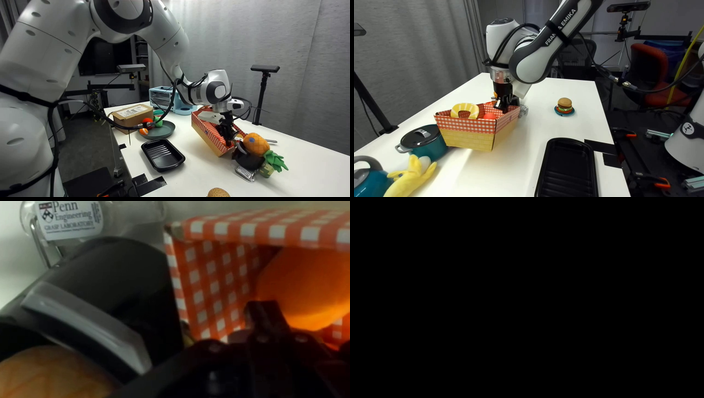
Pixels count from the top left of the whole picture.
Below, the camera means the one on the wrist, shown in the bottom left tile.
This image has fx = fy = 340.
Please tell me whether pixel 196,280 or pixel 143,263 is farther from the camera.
pixel 143,263

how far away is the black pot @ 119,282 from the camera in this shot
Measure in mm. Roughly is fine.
175

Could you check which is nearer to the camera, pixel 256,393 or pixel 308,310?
pixel 256,393

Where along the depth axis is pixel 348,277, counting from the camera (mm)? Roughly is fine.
162

